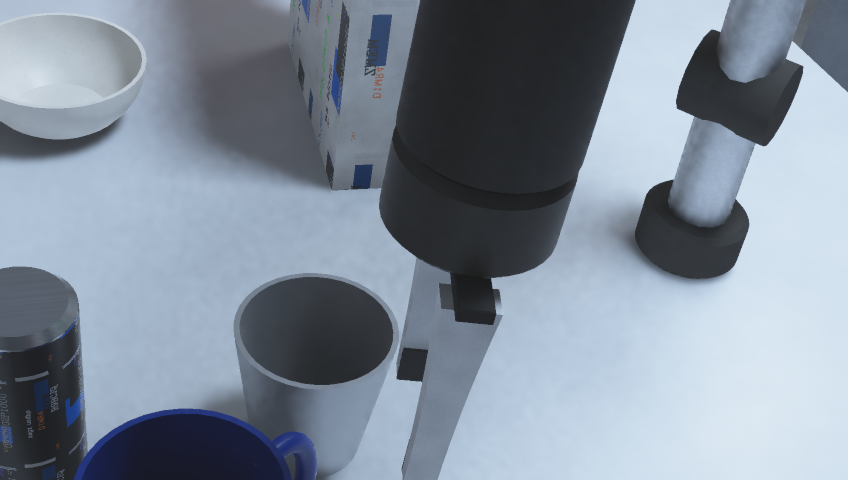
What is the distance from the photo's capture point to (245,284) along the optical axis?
0.783 meters

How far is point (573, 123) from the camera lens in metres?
0.398

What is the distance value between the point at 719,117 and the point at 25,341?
43.1 centimetres

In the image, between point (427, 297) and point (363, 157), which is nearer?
point (427, 297)

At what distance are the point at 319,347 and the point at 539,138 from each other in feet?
1.078

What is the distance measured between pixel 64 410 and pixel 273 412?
0.104 metres

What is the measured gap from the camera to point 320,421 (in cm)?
63.5

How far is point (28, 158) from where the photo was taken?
849mm

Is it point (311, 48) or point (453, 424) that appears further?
point (311, 48)

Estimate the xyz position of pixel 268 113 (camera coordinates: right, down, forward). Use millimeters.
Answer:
(-112, -91, 923)

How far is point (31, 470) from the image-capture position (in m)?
0.594

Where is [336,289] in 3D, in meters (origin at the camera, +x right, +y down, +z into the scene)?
(-0.046, 0.026, 0.677)

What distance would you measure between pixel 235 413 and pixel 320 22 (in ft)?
0.961

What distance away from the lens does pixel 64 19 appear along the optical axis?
0.903 meters

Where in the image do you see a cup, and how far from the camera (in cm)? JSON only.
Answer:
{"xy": [314, 350], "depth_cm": 69.9}

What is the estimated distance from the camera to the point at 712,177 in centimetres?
80.3

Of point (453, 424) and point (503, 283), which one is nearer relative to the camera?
point (453, 424)

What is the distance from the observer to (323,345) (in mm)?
697
